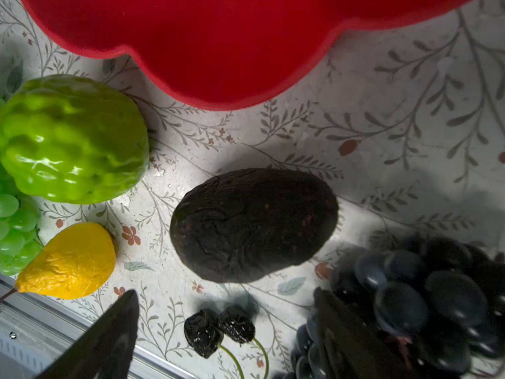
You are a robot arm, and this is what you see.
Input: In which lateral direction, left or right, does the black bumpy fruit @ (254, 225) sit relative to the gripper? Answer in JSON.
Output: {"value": "right"}
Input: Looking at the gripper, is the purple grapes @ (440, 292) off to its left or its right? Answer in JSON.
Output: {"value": "right"}
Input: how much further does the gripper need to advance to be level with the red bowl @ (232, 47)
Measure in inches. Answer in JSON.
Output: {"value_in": 2.6}
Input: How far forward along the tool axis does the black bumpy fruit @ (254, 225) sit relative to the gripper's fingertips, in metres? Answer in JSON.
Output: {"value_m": 0.022}
